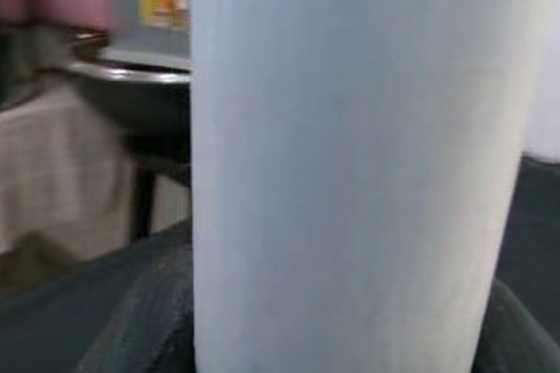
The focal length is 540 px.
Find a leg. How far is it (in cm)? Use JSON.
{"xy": [349, 155], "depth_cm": 5.1}
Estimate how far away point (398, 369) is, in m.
0.056
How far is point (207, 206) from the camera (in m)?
0.059
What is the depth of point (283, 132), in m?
0.052
